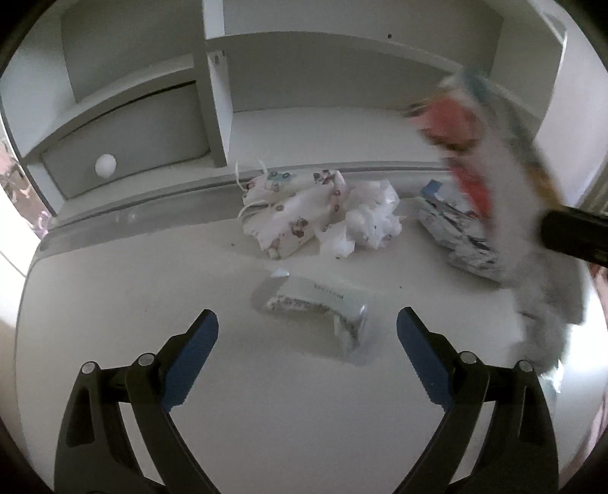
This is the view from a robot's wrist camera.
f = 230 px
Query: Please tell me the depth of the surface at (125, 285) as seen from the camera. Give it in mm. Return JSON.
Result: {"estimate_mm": 126}
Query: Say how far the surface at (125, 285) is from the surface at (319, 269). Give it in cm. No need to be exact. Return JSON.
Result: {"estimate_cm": 14}
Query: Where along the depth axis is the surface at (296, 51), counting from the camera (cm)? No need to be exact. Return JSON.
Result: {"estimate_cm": 22}
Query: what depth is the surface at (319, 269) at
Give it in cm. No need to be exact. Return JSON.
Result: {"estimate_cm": 14}
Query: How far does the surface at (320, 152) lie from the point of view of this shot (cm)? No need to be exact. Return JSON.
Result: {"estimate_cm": 21}
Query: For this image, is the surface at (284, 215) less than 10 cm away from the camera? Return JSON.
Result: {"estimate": false}
